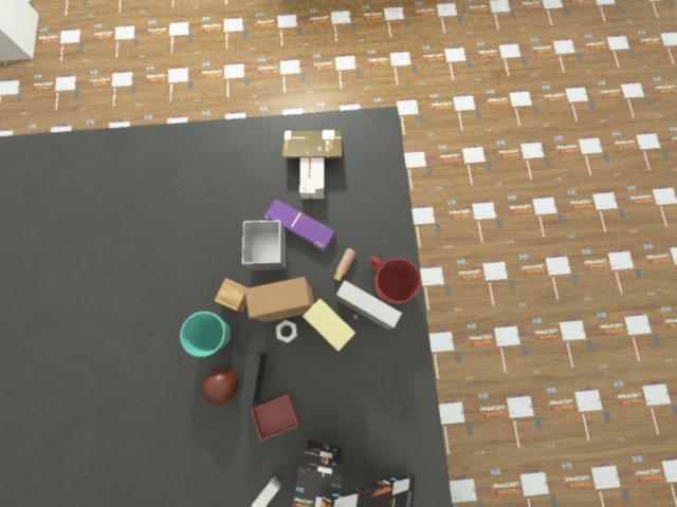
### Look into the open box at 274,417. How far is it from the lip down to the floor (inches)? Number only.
0.7

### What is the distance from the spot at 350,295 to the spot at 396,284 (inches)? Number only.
5.2

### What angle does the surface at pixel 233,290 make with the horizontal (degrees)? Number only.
0

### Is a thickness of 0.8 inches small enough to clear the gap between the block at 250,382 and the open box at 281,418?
no

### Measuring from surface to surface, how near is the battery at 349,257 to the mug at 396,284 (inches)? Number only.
1.4

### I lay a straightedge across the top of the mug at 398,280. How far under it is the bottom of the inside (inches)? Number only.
2.5

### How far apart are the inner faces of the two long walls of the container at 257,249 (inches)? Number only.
2.7

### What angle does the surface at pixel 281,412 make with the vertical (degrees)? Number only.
90

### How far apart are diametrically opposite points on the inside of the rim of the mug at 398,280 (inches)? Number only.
3.2

